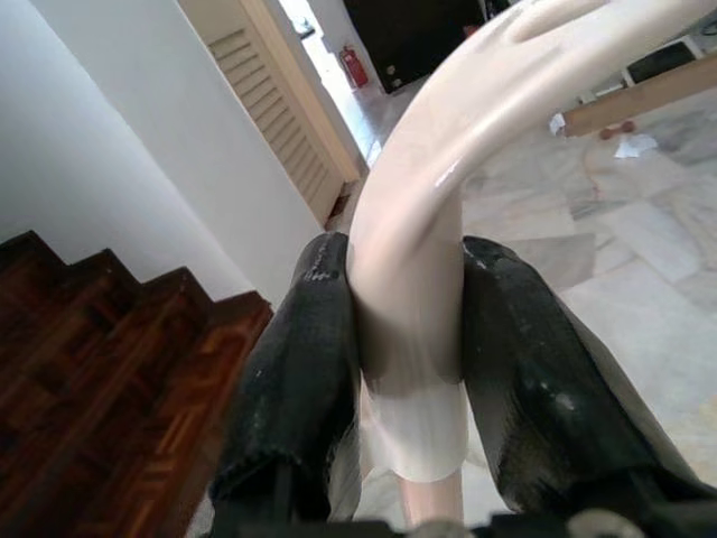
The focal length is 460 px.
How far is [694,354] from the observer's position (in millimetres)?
828

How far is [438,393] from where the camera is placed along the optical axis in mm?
86

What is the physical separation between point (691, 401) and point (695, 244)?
0.38m

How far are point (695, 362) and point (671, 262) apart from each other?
0.25 m

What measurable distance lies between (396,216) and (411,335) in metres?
0.02

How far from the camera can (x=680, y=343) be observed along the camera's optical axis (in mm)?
850

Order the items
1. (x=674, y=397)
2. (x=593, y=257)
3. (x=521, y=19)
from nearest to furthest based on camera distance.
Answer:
1. (x=521, y=19)
2. (x=674, y=397)
3. (x=593, y=257)

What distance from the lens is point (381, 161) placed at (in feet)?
0.22

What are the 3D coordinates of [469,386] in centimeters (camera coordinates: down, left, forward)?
(2.1, -1.9, 7.9)

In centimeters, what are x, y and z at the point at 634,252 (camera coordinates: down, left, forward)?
(-2.3, -64.1, 104.9)

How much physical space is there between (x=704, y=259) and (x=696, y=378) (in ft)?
0.94

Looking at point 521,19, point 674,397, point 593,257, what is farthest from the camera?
point 593,257

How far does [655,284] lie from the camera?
96.1 centimetres

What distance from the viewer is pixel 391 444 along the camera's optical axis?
10.0 cm

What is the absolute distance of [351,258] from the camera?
7.3 centimetres

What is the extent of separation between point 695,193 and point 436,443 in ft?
4.28

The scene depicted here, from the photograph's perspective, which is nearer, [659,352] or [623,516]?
[623,516]

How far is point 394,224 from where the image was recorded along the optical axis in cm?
6.3

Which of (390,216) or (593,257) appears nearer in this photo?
(390,216)

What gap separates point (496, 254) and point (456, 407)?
33 mm

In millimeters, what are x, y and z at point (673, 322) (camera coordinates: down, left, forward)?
(116, -616, 883)

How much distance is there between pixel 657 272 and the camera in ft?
3.22
